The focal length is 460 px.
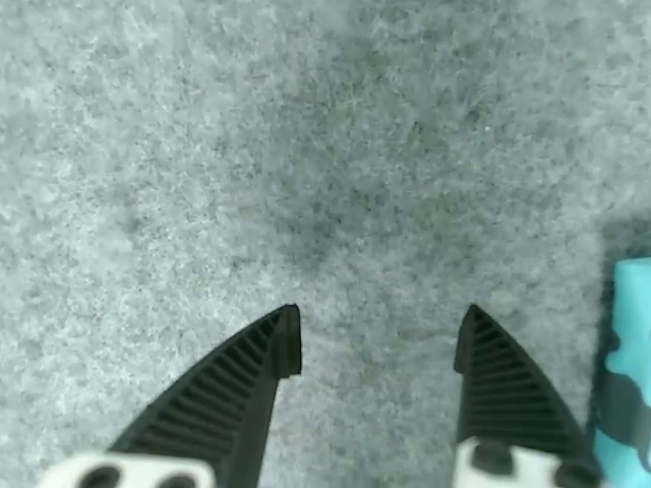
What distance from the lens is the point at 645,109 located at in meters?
0.126

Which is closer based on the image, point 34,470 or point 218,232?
point 218,232

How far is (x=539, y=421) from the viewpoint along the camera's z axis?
83 mm

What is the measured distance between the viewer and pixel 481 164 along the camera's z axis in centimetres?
13.1

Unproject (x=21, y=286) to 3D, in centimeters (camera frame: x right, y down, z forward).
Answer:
(-9.2, 1.2, 14.1)

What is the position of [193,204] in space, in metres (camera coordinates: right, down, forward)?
(-0.038, -0.012, 0.134)

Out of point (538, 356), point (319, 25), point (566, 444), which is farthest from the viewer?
point (538, 356)

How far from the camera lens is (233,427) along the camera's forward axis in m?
0.085

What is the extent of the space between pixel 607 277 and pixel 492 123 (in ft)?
0.194

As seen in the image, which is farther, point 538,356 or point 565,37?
point 538,356

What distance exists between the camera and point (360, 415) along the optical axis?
15.1cm

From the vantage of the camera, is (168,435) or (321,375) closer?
(168,435)

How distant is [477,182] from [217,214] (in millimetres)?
76

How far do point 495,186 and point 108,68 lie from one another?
0.112 metres

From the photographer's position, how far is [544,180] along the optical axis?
13.2 centimetres

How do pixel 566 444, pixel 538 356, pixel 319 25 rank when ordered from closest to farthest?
1. pixel 566 444
2. pixel 319 25
3. pixel 538 356

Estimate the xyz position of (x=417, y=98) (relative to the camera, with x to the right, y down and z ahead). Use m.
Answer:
(0.026, -0.041, 0.126)

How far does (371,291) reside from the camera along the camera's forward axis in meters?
0.140

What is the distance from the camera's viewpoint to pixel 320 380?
148 mm

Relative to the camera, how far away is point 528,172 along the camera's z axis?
0.131m

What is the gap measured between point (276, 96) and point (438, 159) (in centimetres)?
4.9

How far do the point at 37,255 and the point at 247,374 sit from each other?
8.4cm

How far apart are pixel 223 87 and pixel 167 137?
0.021 m
